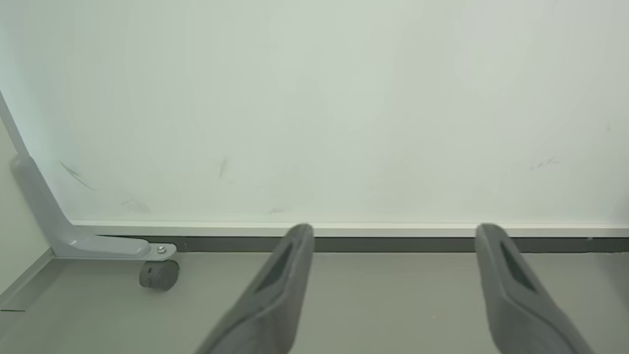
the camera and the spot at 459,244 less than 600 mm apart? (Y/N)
N
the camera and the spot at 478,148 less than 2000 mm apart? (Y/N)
Y
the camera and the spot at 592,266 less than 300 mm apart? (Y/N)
N
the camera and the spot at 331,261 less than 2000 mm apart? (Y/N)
Y
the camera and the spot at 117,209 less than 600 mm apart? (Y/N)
N
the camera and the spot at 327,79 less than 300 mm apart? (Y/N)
N
